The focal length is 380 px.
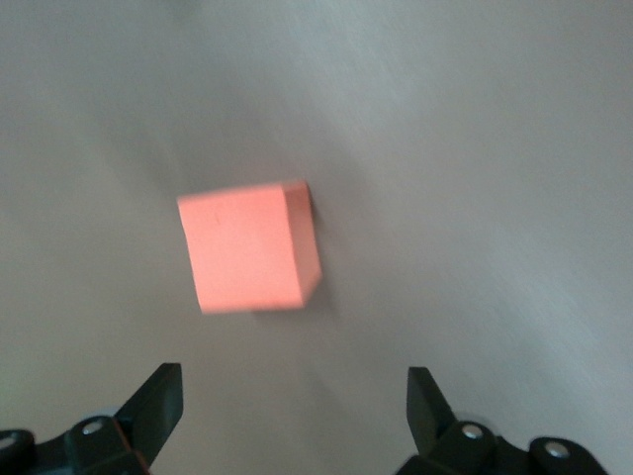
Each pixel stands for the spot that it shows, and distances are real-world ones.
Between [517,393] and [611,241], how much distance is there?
0.368 feet

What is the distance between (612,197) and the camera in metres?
0.220

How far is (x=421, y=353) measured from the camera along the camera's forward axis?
25.9 centimetres

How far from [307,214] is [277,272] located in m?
0.053

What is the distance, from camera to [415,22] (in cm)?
22.0

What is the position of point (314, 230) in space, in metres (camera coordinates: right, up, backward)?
(-0.004, 0.008, -0.255)

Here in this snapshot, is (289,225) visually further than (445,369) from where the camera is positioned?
No

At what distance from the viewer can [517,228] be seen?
0.232m

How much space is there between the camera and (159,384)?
0.434 feet

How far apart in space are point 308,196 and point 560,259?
6.28 inches

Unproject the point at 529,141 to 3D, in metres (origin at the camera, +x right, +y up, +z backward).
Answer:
(0.122, 0.058, -0.221)

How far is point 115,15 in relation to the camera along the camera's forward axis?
0.250m

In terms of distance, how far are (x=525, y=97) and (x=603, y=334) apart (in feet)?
0.502

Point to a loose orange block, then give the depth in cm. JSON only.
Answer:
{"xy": [248, 250], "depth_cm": 20.2}

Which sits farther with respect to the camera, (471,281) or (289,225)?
(471,281)

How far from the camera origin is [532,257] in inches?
9.21

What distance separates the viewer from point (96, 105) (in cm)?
26.5

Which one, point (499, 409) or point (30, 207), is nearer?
point (499, 409)
